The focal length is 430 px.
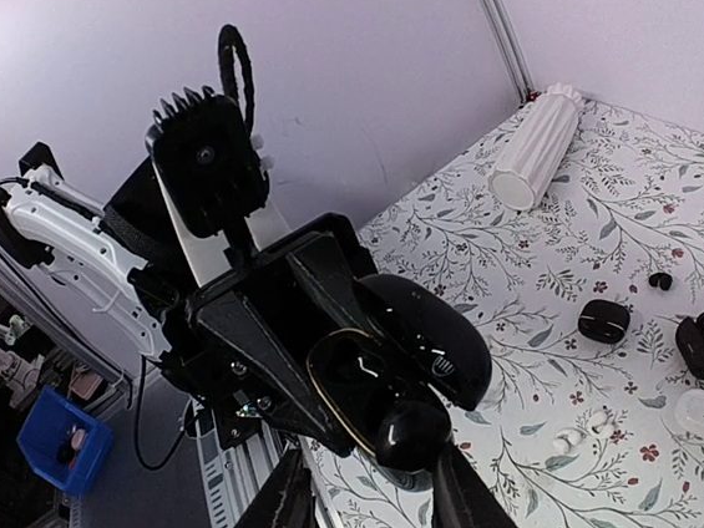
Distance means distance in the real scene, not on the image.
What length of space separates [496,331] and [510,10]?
2.005 ft

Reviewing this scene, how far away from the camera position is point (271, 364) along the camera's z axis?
0.14 meters

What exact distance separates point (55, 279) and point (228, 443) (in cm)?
31.2

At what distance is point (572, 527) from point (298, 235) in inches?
12.87

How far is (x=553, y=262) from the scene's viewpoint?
18.89 inches

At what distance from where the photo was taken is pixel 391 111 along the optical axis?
73.3 centimetres

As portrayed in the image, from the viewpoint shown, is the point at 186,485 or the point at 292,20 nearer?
the point at 186,485

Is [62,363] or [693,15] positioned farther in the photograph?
[62,363]

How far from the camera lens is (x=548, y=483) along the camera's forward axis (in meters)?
0.32

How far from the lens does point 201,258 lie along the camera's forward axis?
187mm

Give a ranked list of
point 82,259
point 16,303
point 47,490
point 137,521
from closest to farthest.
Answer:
point 82,259 < point 137,521 < point 16,303 < point 47,490

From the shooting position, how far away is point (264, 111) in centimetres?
65.0

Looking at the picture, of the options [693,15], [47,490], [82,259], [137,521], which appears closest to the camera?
[82,259]

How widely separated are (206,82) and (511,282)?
0.53 m

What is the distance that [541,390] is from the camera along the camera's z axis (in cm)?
38.4

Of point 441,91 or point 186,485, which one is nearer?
point 186,485

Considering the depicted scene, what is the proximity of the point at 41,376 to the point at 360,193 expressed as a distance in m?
1.13

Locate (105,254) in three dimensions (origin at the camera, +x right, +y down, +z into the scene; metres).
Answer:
(-0.201, -0.006, 0.308)

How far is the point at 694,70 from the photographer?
0.41 m

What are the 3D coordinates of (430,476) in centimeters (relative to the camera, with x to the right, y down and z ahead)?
(1.9, 5.3, 9.6)

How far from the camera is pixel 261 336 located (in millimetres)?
146

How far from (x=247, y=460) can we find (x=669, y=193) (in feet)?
2.14

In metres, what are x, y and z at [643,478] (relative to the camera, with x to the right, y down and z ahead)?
(0.246, 0.187, 0.271)
